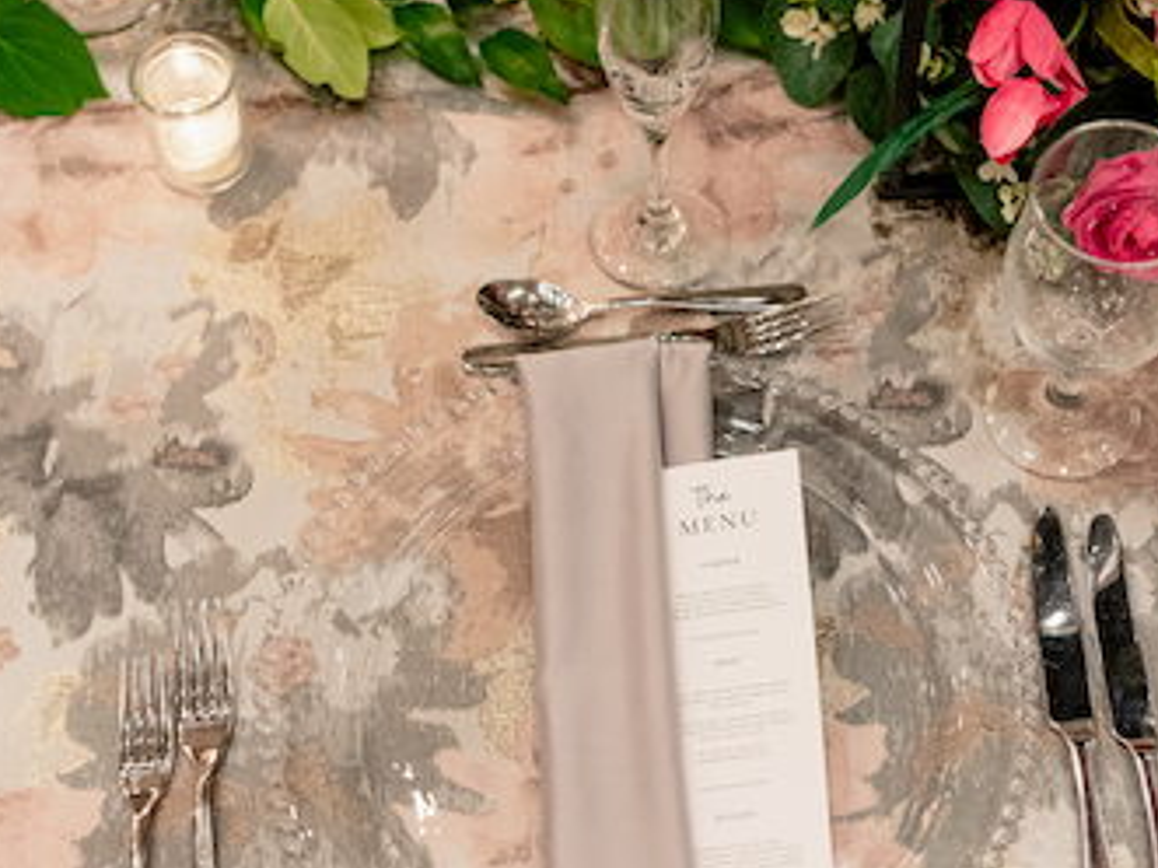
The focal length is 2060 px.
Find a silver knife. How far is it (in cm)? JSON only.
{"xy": [1142, 757], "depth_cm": 87.3}
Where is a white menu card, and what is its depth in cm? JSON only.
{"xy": [750, 708], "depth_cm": 86.6}
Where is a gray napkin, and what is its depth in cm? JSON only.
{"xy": [617, 733], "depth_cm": 85.5}
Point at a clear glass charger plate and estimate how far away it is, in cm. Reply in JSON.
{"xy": [470, 722], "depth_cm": 88.8}
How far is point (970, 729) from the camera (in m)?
0.876
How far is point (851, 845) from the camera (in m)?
0.849
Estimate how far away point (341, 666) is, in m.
0.902
